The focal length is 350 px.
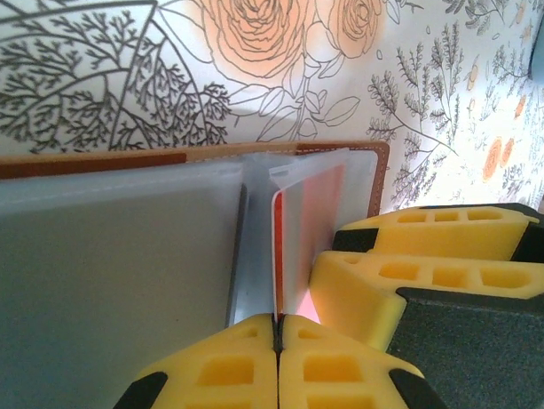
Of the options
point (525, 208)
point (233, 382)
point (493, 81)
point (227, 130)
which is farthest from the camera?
point (493, 81)

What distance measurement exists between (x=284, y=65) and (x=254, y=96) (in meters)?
0.014

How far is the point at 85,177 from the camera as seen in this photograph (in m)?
0.065

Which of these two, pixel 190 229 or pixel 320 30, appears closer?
pixel 190 229

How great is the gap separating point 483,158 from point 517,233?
174 millimetres

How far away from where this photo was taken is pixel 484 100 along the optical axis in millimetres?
220

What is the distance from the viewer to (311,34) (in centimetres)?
10.2

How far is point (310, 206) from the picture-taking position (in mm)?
106

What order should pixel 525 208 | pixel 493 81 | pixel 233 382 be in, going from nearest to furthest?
pixel 233 382 < pixel 525 208 < pixel 493 81

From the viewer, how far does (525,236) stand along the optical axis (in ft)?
0.353

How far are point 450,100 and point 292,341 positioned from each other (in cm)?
16.7

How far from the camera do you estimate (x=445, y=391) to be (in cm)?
8.0

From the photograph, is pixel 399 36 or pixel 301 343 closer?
pixel 301 343

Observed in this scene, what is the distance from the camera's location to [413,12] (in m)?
0.135

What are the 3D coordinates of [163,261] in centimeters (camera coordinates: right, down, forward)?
(-2.5, 1.3, 7.9)

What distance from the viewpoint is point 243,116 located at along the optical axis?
9.3cm

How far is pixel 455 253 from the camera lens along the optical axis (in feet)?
0.385

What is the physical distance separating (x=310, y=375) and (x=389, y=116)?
0.112 meters

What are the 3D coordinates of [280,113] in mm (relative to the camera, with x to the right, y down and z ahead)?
(3, -27, 103)

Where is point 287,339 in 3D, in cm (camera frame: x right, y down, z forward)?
(0.3, 2.9, 7.5)

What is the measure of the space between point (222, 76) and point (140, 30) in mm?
22

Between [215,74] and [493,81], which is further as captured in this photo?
[493,81]

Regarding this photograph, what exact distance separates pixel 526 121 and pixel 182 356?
1.209ft
